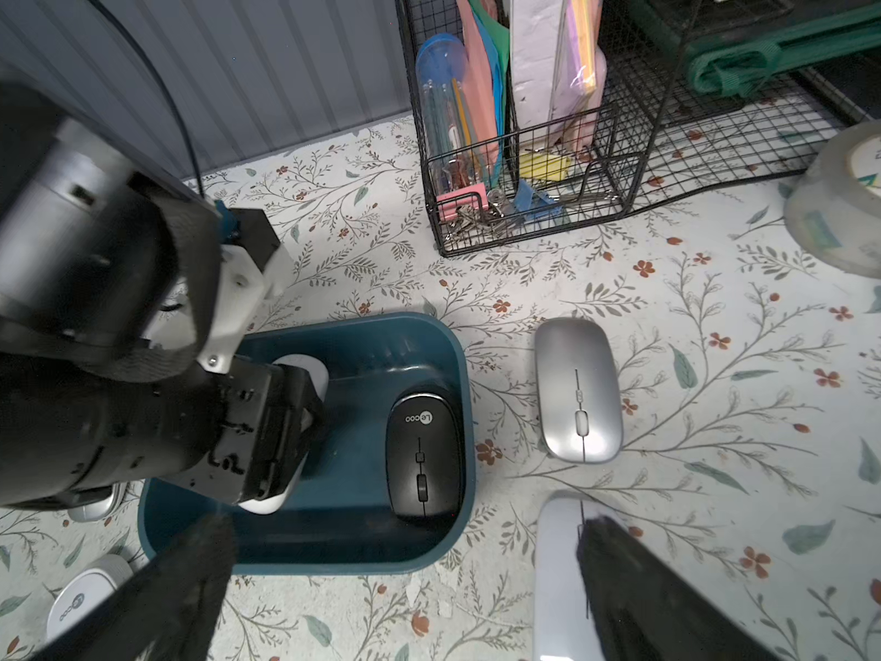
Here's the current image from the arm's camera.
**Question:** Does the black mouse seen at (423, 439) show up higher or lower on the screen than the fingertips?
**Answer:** Higher

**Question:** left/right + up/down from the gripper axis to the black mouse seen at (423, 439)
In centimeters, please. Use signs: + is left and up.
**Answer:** [-0.8, -10.5]

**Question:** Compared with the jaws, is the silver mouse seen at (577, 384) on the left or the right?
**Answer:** right

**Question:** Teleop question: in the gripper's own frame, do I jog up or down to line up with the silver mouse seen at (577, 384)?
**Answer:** down

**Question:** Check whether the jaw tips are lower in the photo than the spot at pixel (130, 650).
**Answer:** No

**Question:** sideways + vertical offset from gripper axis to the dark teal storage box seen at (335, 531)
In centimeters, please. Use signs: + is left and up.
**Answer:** [5.9, -17.4]

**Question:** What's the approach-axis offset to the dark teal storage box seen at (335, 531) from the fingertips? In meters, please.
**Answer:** 0.126

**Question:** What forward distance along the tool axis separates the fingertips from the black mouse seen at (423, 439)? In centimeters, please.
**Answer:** 14.6

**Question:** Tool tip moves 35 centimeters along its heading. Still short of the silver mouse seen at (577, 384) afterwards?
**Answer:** No

